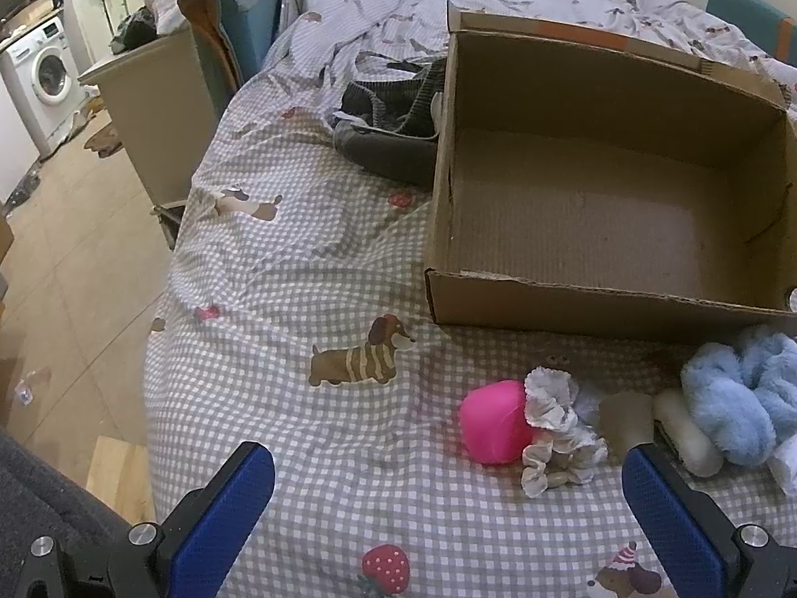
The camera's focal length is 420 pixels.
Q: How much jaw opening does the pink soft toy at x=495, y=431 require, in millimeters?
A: 31 mm
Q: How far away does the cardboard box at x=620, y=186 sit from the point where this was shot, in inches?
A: 12.4 in
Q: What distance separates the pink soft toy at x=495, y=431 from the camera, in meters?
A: 0.193 m
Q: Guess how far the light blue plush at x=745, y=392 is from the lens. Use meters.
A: 0.184 m
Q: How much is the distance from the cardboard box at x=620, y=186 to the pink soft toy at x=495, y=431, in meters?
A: 0.239 m
